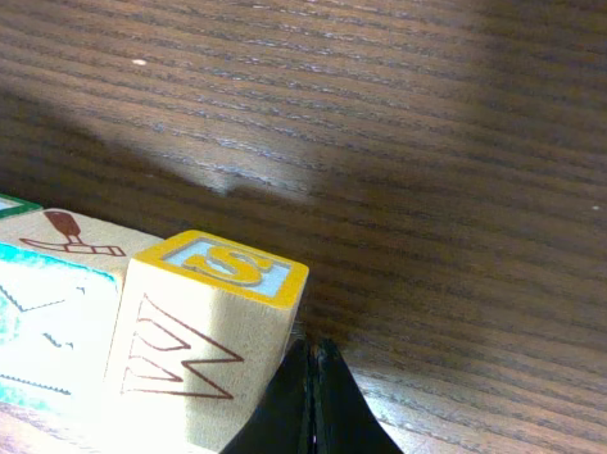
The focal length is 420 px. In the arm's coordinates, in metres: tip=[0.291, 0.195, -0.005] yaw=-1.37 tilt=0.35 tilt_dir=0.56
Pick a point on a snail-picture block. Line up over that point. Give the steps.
Snail-picture block: pixel (211, 299)
Going straight down, the gripper lands at: (305, 361)
Error right in the picture ≈ -0.013 m
Error up in the picture ≈ 0.023 m
Picture right, in the arm's axes = (cos(yaw), sin(yaw)) = (cos(-1.37), sin(-1.37)) = (0.199, -0.980)
Picture up, in the arm's axes = (-sin(yaw), cos(yaw)) = (0.980, 0.199)
Move = error right * picture right + error up * picture up = -0.013 * (0.199, -0.980) + 0.023 * (0.980, 0.199) = (0.020, 0.017) m
New position = tip + move = (0.291, 0.195) + (0.020, 0.017) = (0.311, 0.212) m
Length of the move = sqrt(0.020^2 + 0.017^2) = 0.026 m
Already lined up (within 0.02 m)? 0.026 >= 0.02, so no
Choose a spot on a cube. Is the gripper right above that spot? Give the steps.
Cube: pixel (37, 268)
Going straight down, the gripper lands at: (305, 361)
Error right in the picture ≈ -0.044 m
Error up in the picture ≈ 0.027 m
Picture right, in the arm's axes = (cos(yaw), sin(yaw)) = (cos(-1.37), sin(-1.37)) = (0.199, -0.980)
Picture up, in the arm's axes = (-sin(yaw), cos(yaw)) = (0.980, 0.199)
Move = error right * picture right + error up * picture up = -0.044 * (0.199, -0.980) + 0.027 * (0.980, 0.199) = (0.018, 0.048) m
New position = tip + move = (0.291, 0.195) + (0.018, 0.048) = (0.309, 0.243) m
Length of the move = sqrt(0.018^2 + 0.048^2) = 0.051 m
Lined up (within 0.02 m)? 0.051 >= 0.02, so no
